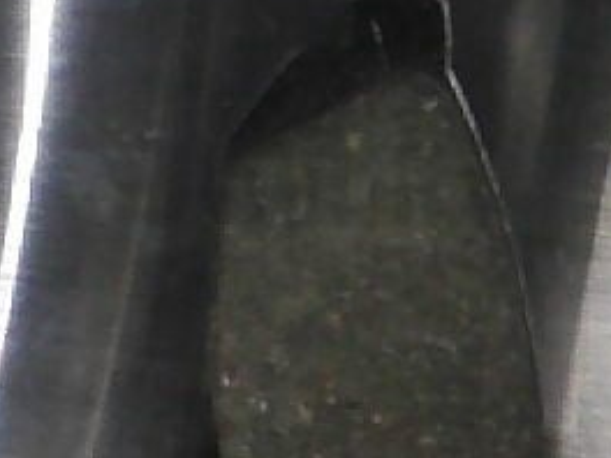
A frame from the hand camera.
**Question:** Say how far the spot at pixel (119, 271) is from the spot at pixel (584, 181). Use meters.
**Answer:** 0.055

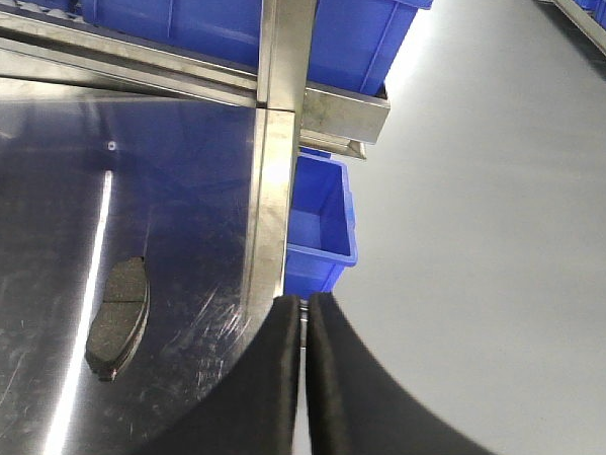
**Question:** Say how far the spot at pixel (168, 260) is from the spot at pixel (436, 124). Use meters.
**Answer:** 2.006

